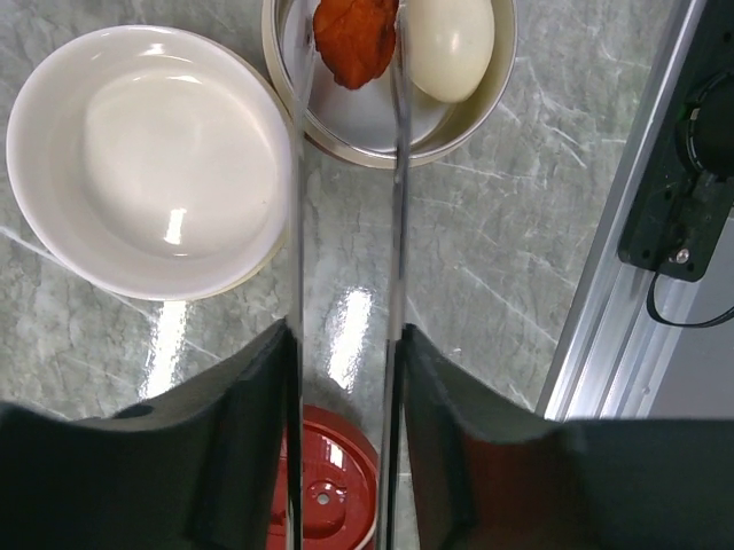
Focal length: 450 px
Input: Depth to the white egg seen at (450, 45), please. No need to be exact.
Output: 0.21 meters
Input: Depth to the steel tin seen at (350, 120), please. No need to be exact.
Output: 0.24 meters
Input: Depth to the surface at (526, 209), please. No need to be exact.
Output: 0.28 meters
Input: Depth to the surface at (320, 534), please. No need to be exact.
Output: 0.27 meters
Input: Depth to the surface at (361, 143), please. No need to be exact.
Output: 0.25 meters
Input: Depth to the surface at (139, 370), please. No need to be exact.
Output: 0.25 meters
